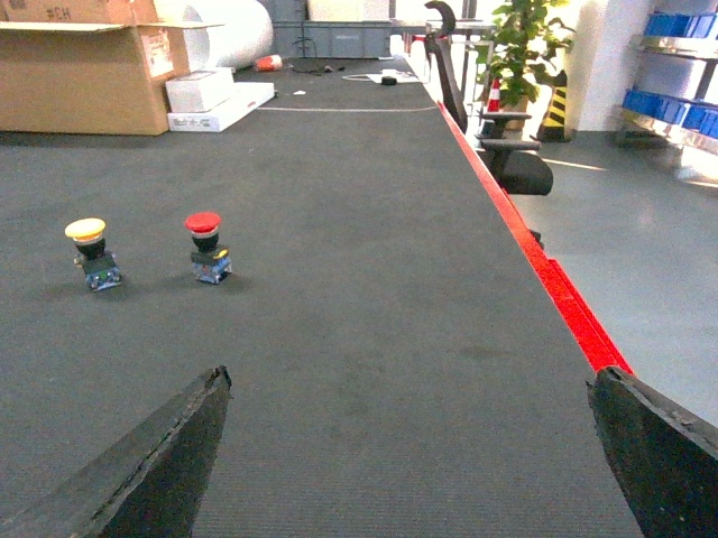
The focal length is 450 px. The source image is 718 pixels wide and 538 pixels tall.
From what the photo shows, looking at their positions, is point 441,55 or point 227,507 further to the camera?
point 441,55

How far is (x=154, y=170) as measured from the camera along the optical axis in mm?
914

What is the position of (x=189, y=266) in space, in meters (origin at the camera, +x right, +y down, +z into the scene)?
(-0.227, -0.016, 0.577)

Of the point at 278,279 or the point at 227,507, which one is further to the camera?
the point at 278,279

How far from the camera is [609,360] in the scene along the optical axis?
1.431ft

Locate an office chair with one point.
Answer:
(506, 146)

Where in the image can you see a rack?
(673, 26)

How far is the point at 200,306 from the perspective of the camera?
0.500 m

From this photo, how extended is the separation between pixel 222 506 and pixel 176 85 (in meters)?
1.114

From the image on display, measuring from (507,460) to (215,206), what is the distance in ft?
1.989

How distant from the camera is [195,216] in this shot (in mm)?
514

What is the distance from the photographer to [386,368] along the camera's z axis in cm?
41.8

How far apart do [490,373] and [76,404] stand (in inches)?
14.23

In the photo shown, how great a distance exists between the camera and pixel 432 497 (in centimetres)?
31.2

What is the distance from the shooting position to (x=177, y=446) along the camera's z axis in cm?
7.7

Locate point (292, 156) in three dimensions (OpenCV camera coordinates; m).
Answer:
(-0.165, -0.274, 1.009)

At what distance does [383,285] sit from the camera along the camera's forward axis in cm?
54.5

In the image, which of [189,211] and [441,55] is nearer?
[189,211]

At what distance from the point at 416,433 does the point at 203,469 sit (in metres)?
0.290
